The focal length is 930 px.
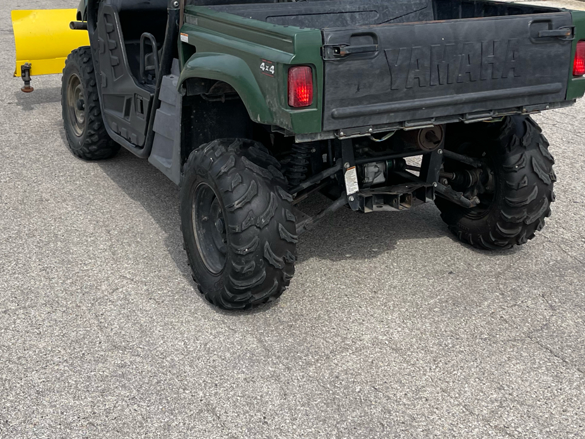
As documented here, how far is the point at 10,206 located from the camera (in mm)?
5390

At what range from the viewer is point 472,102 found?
3.92m

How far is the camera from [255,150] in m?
4.14

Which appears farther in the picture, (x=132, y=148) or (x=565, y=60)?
(x=132, y=148)

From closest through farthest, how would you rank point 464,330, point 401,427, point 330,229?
point 401,427
point 464,330
point 330,229

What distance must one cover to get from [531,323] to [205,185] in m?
1.55

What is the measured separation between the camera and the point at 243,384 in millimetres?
3636

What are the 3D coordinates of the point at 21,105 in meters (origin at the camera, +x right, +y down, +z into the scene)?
(-2.13, -0.90, 7.36)

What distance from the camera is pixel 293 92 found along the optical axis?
3562 mm

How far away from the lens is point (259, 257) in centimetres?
392

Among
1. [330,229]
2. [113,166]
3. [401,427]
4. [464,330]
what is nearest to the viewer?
[401,427]

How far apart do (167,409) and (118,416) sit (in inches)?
6.8

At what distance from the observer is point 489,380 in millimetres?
3665

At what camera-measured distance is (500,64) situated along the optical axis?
393 centimetres

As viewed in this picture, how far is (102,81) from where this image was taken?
570 cm

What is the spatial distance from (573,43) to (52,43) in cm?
436

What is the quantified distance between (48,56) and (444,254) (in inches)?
152

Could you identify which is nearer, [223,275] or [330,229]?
[223,275]

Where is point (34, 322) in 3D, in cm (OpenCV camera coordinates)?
(-111, 44, 410)

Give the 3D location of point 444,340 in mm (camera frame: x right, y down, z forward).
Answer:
(639, 505, 3951)

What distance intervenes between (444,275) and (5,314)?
2032mm

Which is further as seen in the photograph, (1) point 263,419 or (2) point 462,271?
(2) point 462,271

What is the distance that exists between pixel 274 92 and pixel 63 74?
3.07m
